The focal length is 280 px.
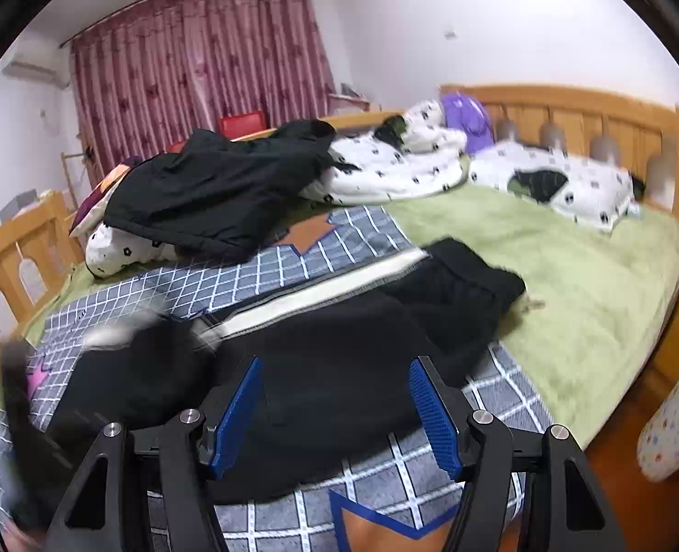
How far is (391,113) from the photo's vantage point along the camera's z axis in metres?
1.122

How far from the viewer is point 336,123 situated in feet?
3.536

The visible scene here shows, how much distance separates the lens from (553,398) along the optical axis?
0.627ft

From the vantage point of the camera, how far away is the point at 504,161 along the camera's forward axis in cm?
82.4

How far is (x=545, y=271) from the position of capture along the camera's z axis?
0.357 m

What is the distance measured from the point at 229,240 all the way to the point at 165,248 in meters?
0.260

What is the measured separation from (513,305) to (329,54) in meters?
2.718

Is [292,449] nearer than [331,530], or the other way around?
[331,530]

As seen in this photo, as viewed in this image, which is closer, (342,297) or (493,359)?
(493,359)

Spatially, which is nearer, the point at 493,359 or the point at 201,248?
the point at 493,359

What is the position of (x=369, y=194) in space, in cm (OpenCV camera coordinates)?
(8.3, -22.2, 74.4)

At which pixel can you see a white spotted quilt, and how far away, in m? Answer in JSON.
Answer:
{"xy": [389, 169], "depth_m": 0.862}

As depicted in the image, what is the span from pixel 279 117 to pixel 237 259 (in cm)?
215.7

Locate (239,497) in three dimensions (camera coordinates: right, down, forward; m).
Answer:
(-0.080, 0.176, 0.164)

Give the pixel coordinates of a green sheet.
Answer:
[581, 270]

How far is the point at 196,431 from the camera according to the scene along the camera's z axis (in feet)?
0.214

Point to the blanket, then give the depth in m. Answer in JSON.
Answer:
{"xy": [258, 274], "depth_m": 0.503}

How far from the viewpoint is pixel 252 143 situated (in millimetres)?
703

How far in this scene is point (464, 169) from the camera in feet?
2.797

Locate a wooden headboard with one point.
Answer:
[573, 114]

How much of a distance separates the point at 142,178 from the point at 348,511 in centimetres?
80.3
